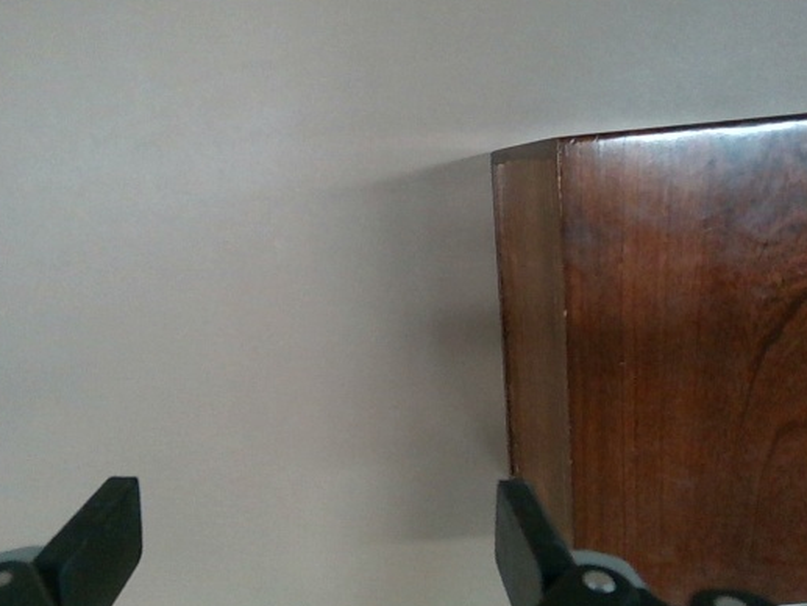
Prompt: how much do we shift the wrist sideways to center the fingers on the box at (695, 372)
Response: Right by 0.237 metres

Prompt: What forward advance puts the fingertips level with the box at (695, 372)?
Response: ~0.239 metres

